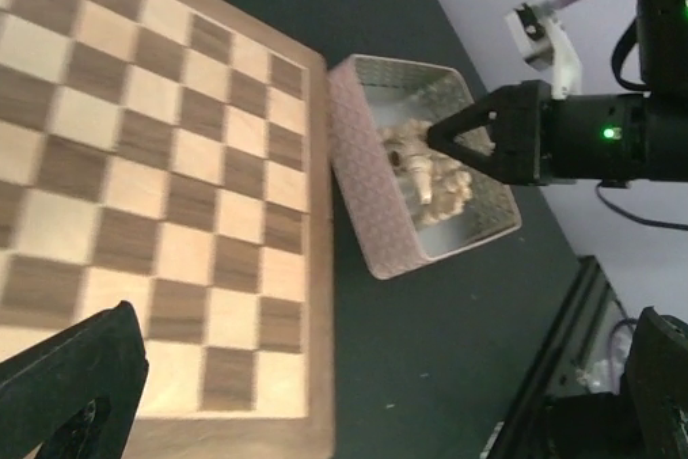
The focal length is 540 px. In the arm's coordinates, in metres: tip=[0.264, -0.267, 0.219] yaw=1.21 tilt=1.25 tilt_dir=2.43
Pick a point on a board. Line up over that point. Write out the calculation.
Board: at (140, 158)
Going straight down, the gripper lands at: (44, 450)
Gap right in the image ≈ -0.004 m
Gap up in the image ≈ 0.133 m
Image right, in the arm's axes = (cos(yaw), sin(yaw)) = (cos(1.21), sin(1.21)) = (0.353, 0.936)
Image up, in the arm's axes = (-sin(yaw), cos(yaw)) = (-0.936, 0.353)
Move = gap right · image right + gap up · image up = -0.004 · (0.353, 0.936) + 0.133 · (-0.936, 0.353) = (-0.126, 0.043) m
Goal = tip + move = (0.264, -0.267) + (-0.126, 0.043) = (0.138, -0.224) m
Length of the move = √((-0.126)² + 0.043²) = 0.133 m
Lined up before the move (within 0.02 m)? 0.133 ≥ 0.02, so no
